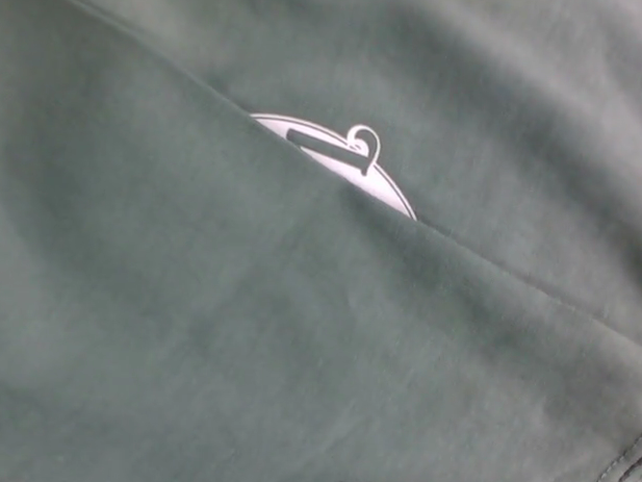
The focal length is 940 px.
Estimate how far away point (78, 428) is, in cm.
21.0
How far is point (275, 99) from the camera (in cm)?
22.8
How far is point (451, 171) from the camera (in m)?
0.231
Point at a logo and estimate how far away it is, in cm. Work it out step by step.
Position in the image: (345, 154)
Opposite edges: (332, 170), (360, 125)
Size in the image = √((360 − 332)² + (170 − 125)²) = 53 px
Actual size ≈ 1.3 cm
Depth = focal length × actual size / size in the image = 940 × 1.3 / 53 = 23.1 cm
